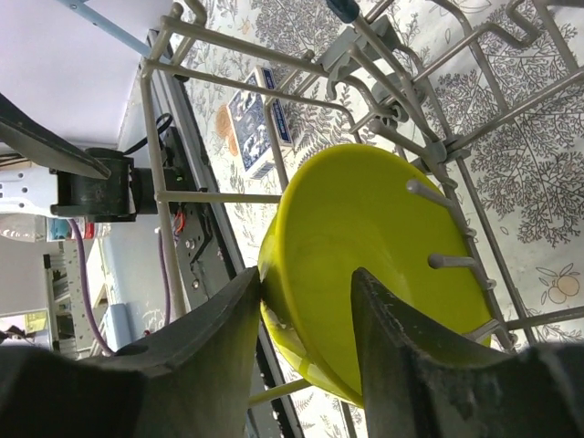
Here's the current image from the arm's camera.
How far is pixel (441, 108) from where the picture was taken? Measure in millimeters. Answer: 242
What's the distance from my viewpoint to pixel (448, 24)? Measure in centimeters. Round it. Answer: 24
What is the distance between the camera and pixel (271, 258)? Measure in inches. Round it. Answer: 5
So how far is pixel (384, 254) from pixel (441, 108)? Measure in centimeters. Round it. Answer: 11
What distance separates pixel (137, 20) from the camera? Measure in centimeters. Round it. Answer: 65
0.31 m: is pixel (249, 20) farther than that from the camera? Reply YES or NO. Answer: YES
